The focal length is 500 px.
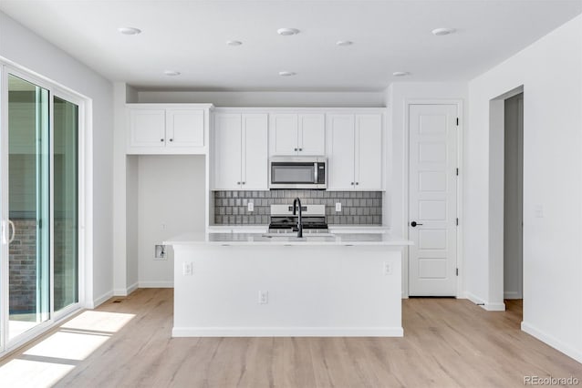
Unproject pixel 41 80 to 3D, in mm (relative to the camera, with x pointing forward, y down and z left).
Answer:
(4558, -1040, 2284)

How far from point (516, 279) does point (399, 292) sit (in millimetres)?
2423

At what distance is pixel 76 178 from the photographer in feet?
17.8

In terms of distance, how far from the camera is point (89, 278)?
219 inches

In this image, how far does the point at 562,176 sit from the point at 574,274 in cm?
79

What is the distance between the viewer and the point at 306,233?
5164mm

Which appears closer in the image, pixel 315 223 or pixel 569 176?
pixel 569 176

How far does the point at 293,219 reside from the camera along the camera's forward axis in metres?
6.64

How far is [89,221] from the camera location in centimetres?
557

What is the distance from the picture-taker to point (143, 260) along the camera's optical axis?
6782mm

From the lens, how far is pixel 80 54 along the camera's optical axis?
493 centimetres

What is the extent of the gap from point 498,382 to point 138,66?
4.52 m

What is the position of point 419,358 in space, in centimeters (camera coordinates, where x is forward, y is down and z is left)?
(388, 128, -100)

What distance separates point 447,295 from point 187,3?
4585 mm

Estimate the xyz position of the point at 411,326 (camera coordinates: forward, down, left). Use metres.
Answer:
(4.83, 1.29, -1.17)

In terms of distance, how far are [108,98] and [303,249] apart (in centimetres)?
330

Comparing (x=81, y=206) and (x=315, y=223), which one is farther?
(x=315, y=223)

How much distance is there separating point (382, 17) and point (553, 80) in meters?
1.59

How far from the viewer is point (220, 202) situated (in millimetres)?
6738

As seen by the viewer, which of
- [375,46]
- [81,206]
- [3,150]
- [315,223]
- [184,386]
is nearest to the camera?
[184,386]

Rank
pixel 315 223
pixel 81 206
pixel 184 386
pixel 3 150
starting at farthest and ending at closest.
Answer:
pixel 315 223 > pixel 81 206 > pixel 3 150 > pixel 184 386

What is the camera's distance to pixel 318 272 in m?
4.48
